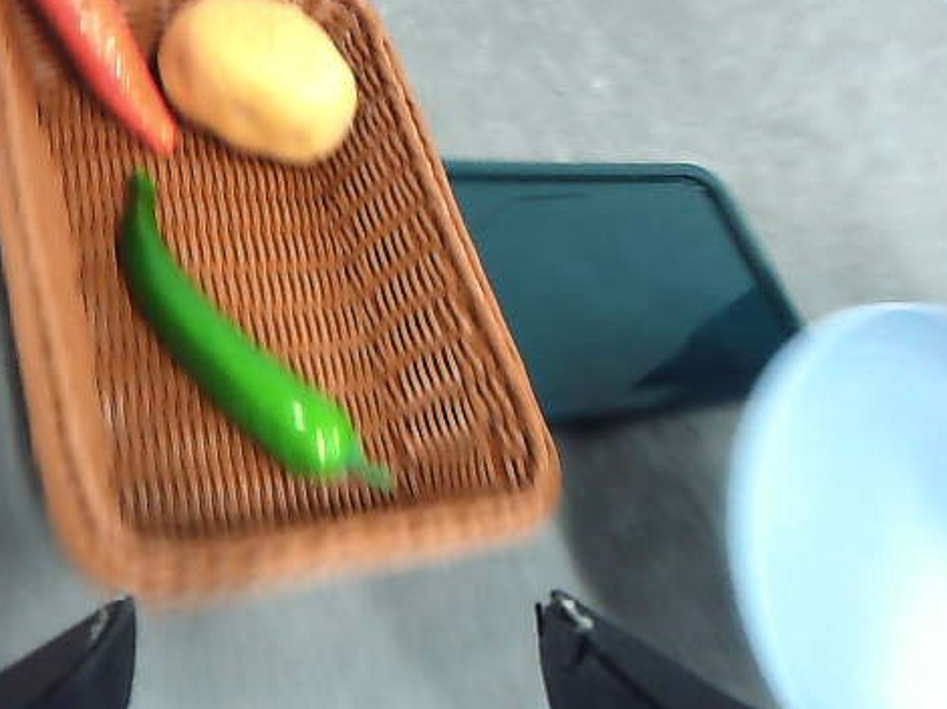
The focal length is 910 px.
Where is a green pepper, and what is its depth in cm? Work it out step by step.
Position in the image: (236, 359)
Edge pixels: (123, 222), (339, 480)
Span in pixels = sqrt((339 - 123)**2 + (480 - 222)**2) = 336 px
Actual span ~ 14.4 cm
Distance from the camera = focal length * actual span / span in pixels = 910 * 14.4 / 336 = 39.0 cm
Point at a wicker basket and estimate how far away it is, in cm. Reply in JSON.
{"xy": [25, 319], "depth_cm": 31.1}
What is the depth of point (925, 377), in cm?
39.7
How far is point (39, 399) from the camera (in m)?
0.300
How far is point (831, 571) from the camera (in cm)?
39.5
